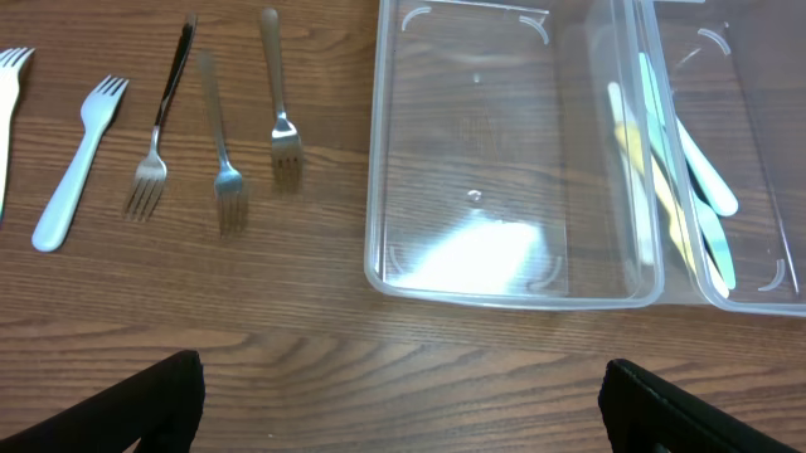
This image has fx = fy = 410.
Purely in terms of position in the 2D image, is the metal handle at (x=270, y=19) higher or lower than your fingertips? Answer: higher
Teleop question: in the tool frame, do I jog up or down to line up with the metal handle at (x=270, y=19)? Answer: up
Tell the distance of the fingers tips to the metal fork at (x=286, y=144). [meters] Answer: 0.295 meters
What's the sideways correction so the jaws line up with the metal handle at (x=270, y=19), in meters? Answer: left 0.127 meters
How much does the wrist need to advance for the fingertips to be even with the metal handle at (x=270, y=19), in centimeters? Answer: 36.1 centimeters
